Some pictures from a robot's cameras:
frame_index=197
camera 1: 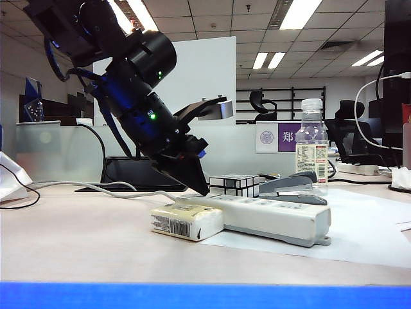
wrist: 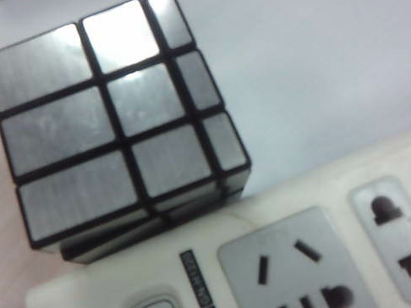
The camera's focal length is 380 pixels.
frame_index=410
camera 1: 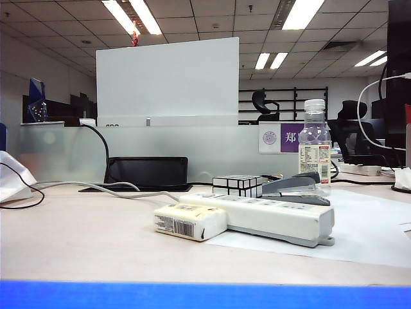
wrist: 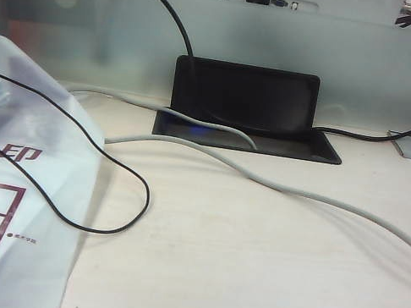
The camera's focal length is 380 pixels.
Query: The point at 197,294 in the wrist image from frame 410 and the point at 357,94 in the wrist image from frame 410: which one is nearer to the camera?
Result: point at 197,294 in the wrist image from frame 410
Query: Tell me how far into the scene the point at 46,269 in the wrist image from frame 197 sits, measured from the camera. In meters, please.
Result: 0.140
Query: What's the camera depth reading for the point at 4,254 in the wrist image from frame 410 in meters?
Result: 0.263
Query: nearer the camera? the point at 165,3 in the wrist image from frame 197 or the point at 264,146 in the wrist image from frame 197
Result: point at 165,3 in the wrist image from frame 197
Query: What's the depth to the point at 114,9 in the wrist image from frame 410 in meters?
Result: 0.582
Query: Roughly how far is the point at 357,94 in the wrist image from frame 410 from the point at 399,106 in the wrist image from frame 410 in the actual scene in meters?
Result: 0.073
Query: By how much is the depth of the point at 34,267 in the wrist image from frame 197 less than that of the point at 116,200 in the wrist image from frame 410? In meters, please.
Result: 0.235
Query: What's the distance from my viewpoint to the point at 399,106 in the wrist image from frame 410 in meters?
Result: 0.655
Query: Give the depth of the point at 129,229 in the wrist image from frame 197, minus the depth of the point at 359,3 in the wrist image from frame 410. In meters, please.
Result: -0.604
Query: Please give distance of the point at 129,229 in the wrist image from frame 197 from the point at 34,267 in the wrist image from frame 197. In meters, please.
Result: 0.063
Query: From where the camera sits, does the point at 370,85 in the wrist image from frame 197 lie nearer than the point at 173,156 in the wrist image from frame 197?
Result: No.
